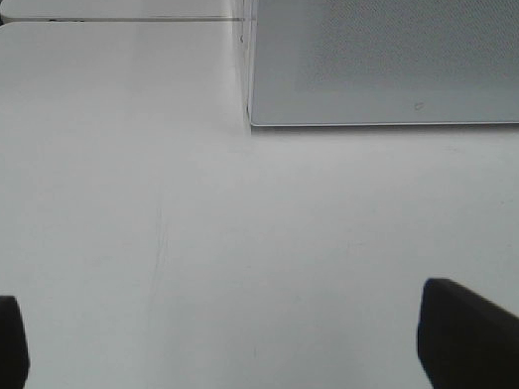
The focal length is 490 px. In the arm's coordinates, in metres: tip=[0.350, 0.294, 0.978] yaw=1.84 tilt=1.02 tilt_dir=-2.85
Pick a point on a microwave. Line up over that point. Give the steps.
Microwave: at (396, 56)
Where the gripper would land: below the image
Gap right in the image ≈ 0.163 m
Gap up in the image ≈ 0.358 m
Image right, in the arm's axes = (cos(yaw), sin(yaw)) = (cos(1.84), sin(1.84)) = (-0.266, 0.964)
Image up, in the arm's axes = (-sin(yaw), cos(yaw)) = (-0.964, -0.266)
Move = gap right × image right + gap up × image up = 0.163 × (-0.266, 0.964) + 0.358 × (-0.964, -0.266) = (-0.388, 0.062) m
Target = tip + move = (0.350, 0.294) + (-0.388, 0.062) = (-0.038, 0.356) m
Distance to move = √((-0.388)² + 0.062²) = 0.393 m
Lined up already (within 0.02 m)? 0.393 ≥ 0.02, so no
